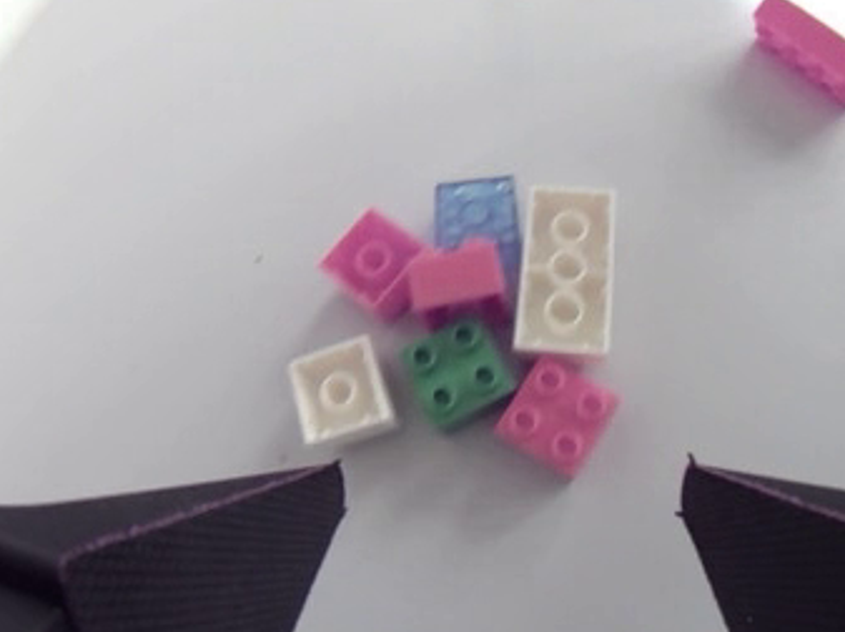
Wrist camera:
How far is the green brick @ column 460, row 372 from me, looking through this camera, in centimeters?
19.2cm

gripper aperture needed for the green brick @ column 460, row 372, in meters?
0.031m

